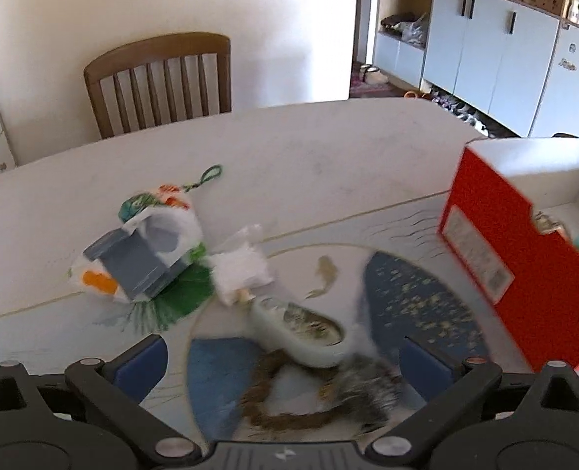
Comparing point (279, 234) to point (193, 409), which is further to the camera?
point (279, 234)

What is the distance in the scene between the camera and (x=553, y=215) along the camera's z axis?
1.337ft

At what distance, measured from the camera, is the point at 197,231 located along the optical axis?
289 millimetres

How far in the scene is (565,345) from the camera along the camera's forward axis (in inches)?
8.49

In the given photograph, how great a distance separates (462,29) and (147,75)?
80.56 inches

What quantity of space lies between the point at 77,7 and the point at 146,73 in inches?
12.75

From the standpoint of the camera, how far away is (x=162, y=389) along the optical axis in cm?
24.4

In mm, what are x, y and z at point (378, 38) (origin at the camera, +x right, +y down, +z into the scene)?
(757, -1673, 2772)

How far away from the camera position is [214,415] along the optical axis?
232 mm

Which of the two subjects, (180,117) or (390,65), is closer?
(180,117)

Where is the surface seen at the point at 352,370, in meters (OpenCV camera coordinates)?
(0.042, 0.090, 0.232)

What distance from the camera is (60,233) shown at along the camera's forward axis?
1.195ft

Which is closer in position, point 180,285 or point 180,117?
point 180,285

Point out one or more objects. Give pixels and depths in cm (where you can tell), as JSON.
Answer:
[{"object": "brown cord ring", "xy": [288, 405]}, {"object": "white table", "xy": [337, 158], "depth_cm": 48.1}, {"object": "pale oval pouch", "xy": [298, 328], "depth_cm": 26.0}, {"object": "small white packet", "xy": [239, 269], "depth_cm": 30.7}, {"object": "printed plastic bag", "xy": [159, 222], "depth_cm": 27.1}, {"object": "grey block", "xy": [135, 262], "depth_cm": 28.2}]

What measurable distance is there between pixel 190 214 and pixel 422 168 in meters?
0.320

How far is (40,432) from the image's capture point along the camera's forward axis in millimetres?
52

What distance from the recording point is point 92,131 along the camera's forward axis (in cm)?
108.5

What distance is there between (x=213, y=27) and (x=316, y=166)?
879 mm
